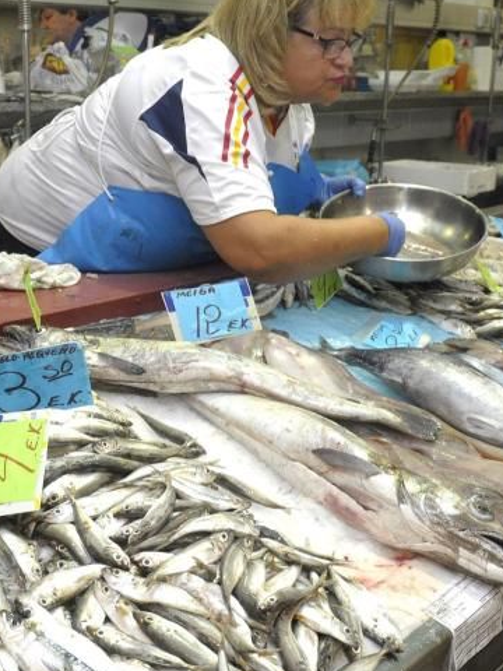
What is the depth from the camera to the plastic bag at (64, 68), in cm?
462.9
